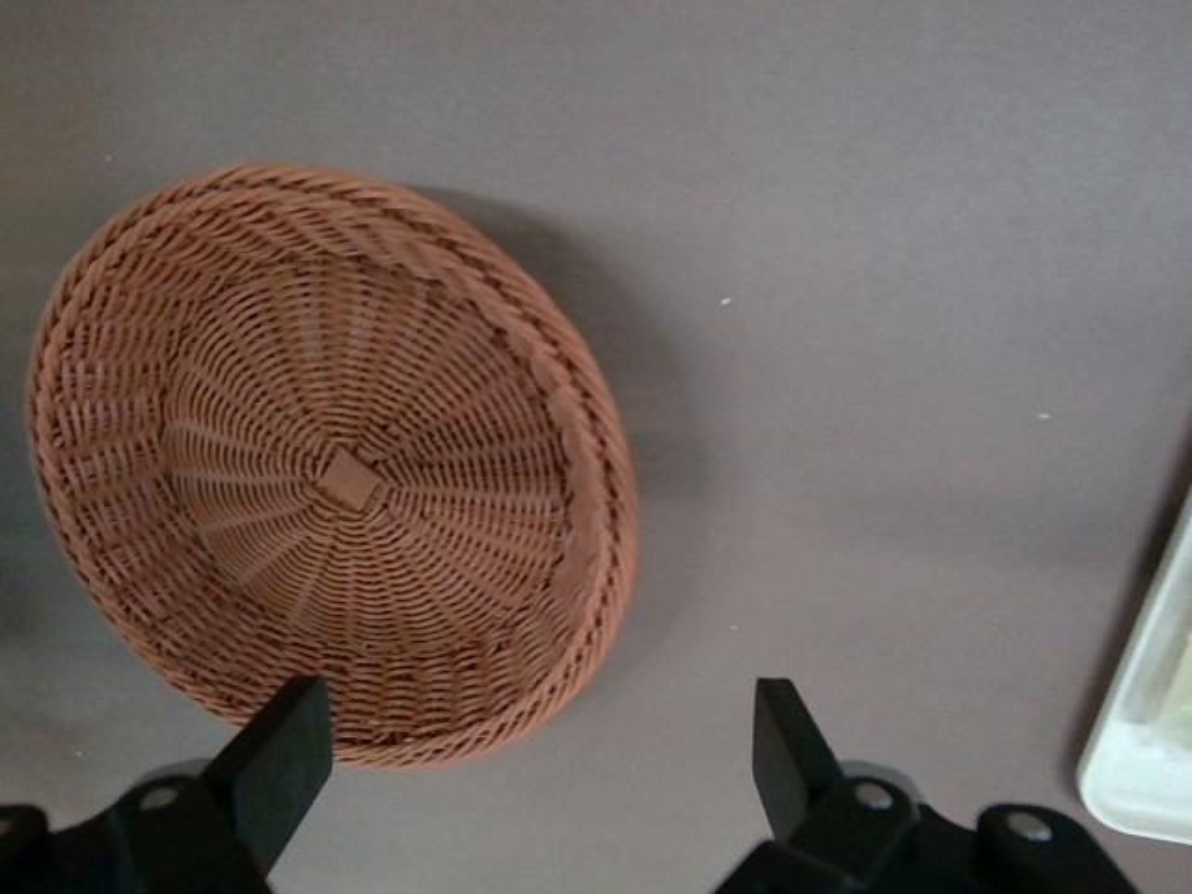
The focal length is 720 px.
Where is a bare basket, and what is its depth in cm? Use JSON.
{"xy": [328, 494], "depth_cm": 36.8}
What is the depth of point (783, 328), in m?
0.33
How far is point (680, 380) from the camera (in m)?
0.34
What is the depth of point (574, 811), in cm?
44.1
